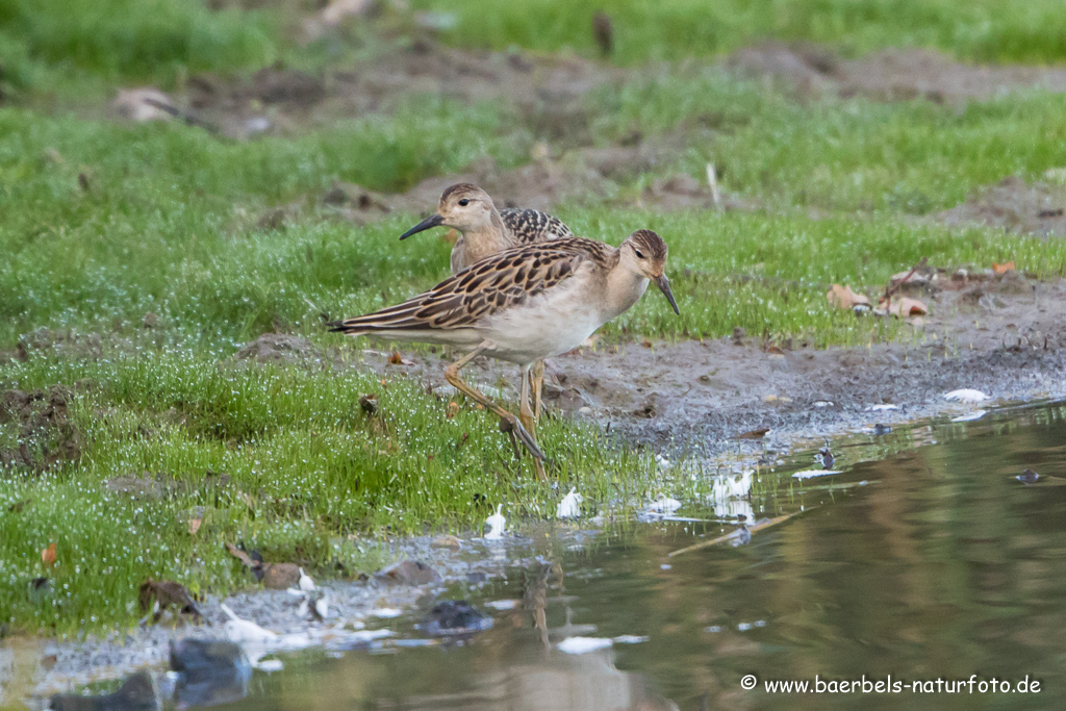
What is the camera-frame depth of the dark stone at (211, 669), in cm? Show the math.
Edge pixels: (171, 669), (251, 669)
Physical span across the line of sight ≈ 31.6 cm
Apparent span = 251 − 171 = 80 px
Focal length ≈ 2840 px
Depth = focal length × physical span / apparent span = 2840 × 31.6 / 80 = 1121.8 cm
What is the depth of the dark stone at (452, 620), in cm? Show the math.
Edge pixels: (420, 623), (493, 623)
Physical span across the line of sight ≈ 30.9 cm
Apparent span = 493 − 420 = 73 px
Depth = focal length × physical span / apparent span = 2840 × 30.9 / 73 = 1202.1 cm
